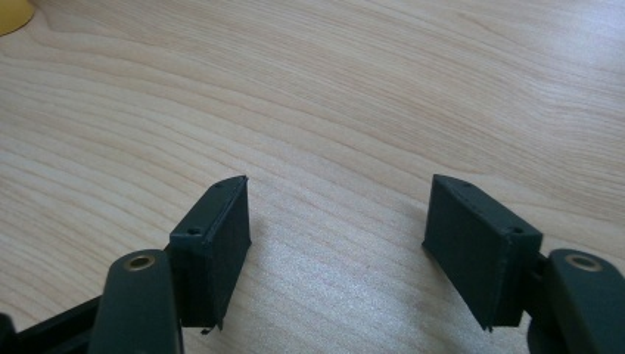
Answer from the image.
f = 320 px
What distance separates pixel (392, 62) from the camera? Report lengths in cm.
15.2 centimeters
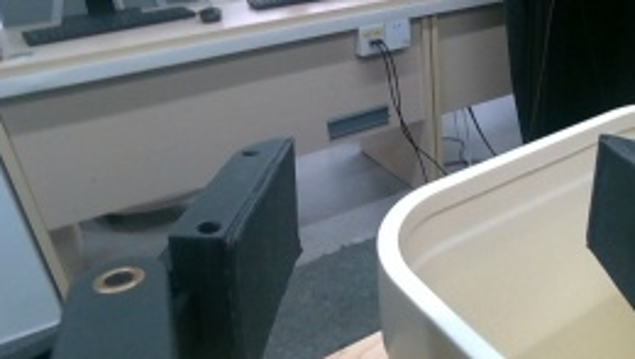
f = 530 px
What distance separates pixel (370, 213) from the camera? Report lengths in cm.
184.8 centimeters
